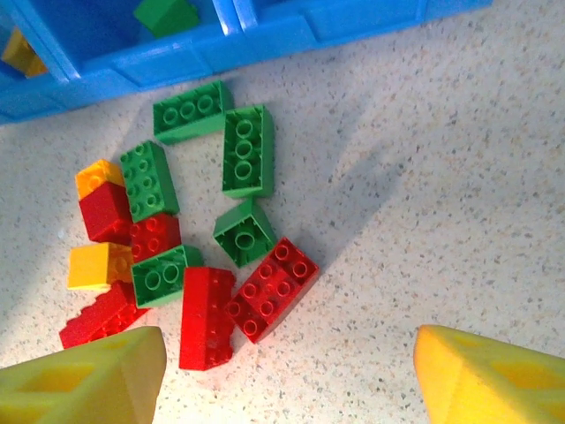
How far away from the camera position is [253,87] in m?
0.28

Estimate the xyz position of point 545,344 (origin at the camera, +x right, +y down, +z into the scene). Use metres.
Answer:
(0.139, 0.069, 0.182)

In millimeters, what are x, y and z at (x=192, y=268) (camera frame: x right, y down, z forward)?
(-60, 34, 226)

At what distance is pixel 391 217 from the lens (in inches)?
8.78

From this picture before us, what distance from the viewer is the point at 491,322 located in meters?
0.19

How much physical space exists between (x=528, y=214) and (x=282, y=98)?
0.603 ft

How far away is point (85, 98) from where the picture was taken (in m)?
0.30

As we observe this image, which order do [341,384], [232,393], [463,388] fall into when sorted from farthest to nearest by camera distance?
[232,393] > [341,384] > [463,388]

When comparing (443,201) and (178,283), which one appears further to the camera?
(178,283)

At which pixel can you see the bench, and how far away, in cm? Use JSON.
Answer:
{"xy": [441, 221], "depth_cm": 21.2}

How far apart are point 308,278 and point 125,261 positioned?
149 mm

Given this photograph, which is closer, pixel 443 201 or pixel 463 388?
pixel 463 388

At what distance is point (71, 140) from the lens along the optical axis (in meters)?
0.34

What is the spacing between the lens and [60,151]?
0.34 metres

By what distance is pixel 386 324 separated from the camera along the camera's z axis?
0.21 meters

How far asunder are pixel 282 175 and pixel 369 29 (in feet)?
0.38

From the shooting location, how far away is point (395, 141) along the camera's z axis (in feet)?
0.77

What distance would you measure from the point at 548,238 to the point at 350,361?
134mm
